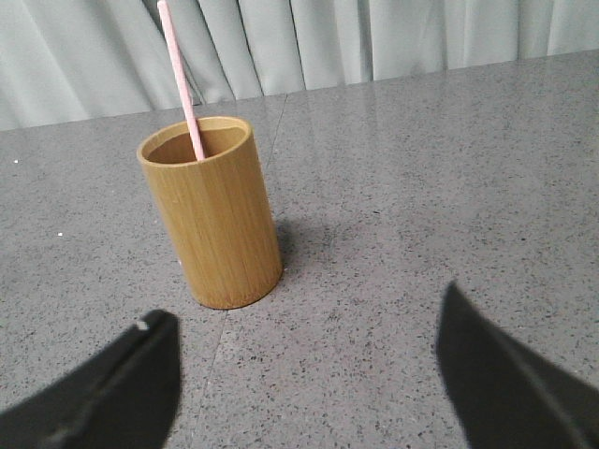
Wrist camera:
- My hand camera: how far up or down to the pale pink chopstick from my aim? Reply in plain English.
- Go 45 mm up.
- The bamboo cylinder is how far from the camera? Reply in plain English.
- About 313 mm.
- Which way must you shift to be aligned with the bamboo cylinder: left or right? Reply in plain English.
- From what I can see, left.
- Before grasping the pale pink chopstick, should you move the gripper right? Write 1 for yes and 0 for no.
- 0
